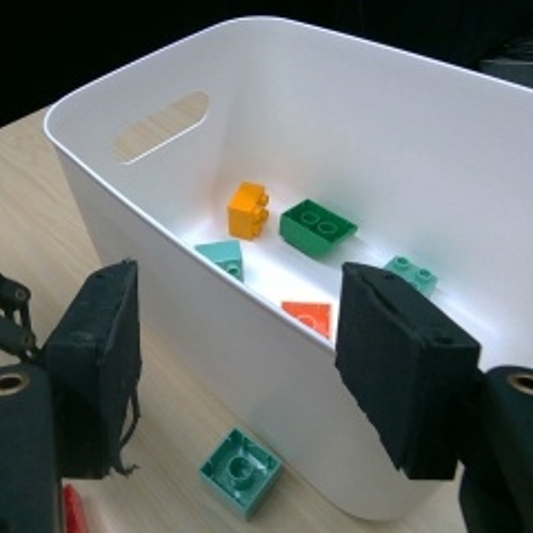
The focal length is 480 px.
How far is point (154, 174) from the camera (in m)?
0.344
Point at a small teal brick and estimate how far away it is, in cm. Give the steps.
Position in the image: (240, 471)
Edge pixels: (220, 498), (263, 447)
Apparent size = √((263 - 220)² + (498 - 447)²) = 67 px
True size ≈ 3.4 cm
Depth = focal length · true size / apparent size = 480 · 3.4 / 67 = 24.4 cm
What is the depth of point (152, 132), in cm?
51.1
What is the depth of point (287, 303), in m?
0.306
